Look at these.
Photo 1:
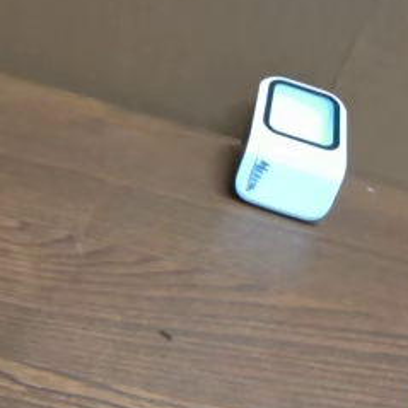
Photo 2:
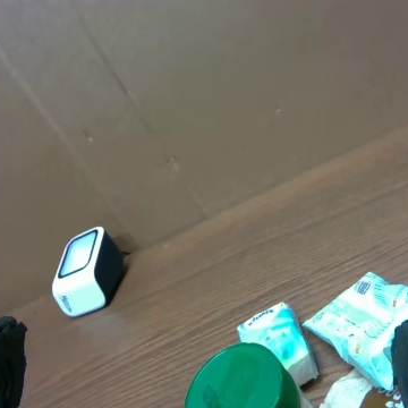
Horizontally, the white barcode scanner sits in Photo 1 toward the right.
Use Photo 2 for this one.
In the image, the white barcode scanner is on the left.
